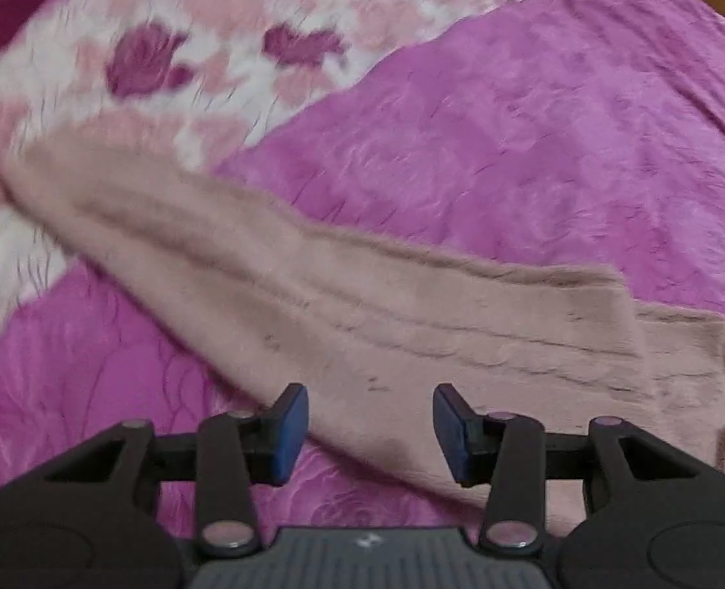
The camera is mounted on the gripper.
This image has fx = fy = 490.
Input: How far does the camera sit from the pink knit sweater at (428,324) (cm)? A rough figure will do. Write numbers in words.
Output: twenty-three centimetres
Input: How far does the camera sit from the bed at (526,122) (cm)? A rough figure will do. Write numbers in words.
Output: thirty-nine centimetres
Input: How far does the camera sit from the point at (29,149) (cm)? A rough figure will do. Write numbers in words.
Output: twenty-seven centimetres
